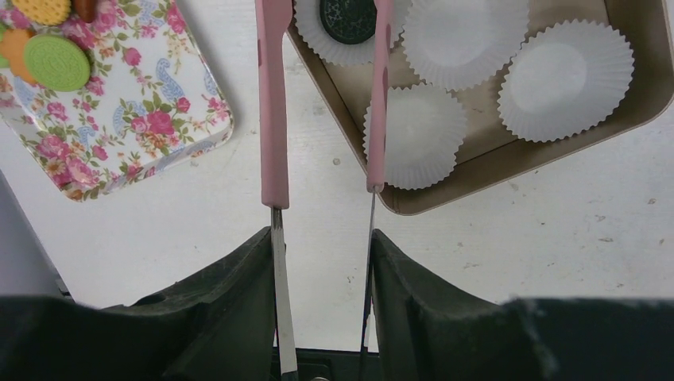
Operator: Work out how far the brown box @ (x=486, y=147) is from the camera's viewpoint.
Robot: 0.275 m
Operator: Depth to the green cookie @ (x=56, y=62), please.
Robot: 0.280 m
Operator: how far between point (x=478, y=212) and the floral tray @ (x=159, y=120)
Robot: 0.297 m
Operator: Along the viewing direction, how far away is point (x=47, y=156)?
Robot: 0.335 m
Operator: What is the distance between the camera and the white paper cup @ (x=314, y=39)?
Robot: 0.240 m
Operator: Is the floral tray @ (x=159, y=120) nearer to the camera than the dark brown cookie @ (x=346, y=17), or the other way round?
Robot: The dark brown cookie
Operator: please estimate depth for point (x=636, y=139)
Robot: 0.257 m
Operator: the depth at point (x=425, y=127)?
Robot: 0.275 m
